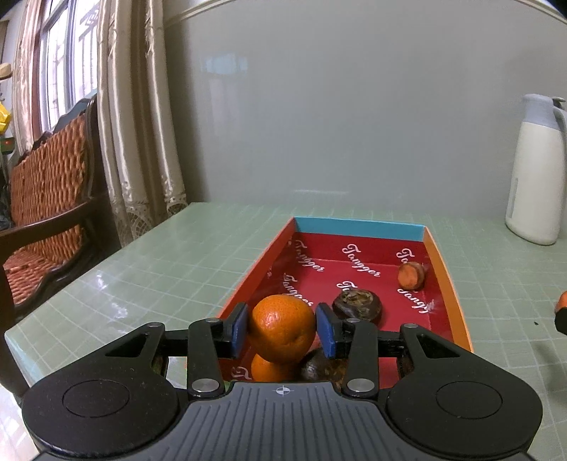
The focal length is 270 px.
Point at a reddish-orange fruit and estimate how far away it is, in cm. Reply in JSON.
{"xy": [282, 322], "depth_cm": 12.9}
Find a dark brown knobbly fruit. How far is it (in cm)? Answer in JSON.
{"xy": [355, 303], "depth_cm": 21.9}
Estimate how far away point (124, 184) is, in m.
0.558
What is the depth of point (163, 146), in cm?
57.9
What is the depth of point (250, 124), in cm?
56.5
